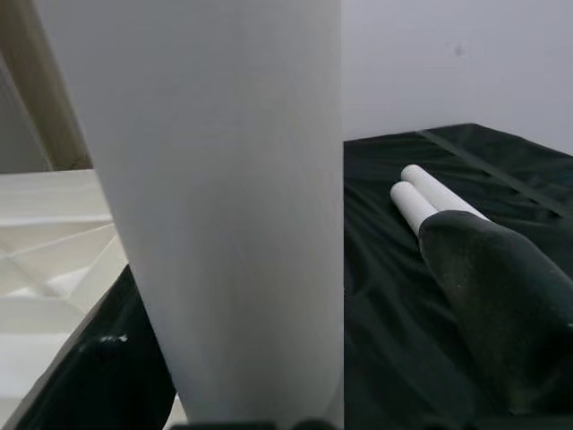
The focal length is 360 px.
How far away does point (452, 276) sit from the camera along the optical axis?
0.275 feet

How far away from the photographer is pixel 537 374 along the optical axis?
0.06 metres

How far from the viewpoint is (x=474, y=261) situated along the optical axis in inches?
2.96

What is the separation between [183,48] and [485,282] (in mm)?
68

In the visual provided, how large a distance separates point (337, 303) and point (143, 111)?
46 mm

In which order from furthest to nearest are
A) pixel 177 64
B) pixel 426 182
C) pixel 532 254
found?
pixel 426 182, pixel 532 254, pixel 177 64

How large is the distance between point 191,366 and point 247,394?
0.036 ft

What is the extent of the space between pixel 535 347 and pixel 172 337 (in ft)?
0.20

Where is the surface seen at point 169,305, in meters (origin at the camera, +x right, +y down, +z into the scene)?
(-0.019, 0.015, 0.057)

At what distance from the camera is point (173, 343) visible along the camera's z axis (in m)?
0.06

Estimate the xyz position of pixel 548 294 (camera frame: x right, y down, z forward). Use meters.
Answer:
(0.044, 0.014, 0.060)

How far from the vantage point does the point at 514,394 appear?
0.06 meters

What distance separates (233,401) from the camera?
64 mm

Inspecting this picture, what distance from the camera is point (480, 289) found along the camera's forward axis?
0.07 meters

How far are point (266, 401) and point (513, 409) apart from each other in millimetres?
44

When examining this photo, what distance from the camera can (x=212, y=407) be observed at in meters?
0.07

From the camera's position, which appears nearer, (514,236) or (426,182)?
(514,236)

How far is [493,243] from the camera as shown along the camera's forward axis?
0.237 ft

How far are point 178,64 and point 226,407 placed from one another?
0.186ft

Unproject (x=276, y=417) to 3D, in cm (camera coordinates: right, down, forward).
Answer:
(-0.2, 3.8, 6.7)

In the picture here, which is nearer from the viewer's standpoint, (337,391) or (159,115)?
(159,115)

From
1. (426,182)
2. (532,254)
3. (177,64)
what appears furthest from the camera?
(426,182)
